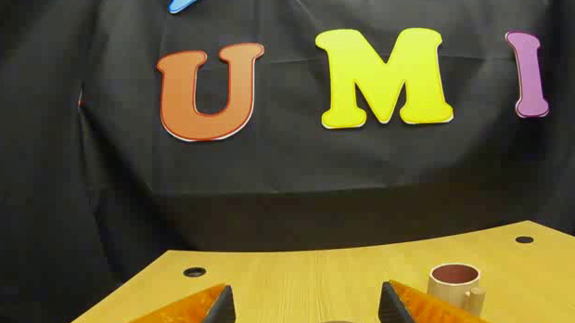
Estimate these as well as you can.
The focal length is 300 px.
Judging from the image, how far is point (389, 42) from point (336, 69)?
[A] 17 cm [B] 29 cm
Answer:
A
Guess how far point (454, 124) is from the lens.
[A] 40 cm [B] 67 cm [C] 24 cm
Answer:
B
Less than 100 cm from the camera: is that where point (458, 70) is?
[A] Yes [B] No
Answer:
A
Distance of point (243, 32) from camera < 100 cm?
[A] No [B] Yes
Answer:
B
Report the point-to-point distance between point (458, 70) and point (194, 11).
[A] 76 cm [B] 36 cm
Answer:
A
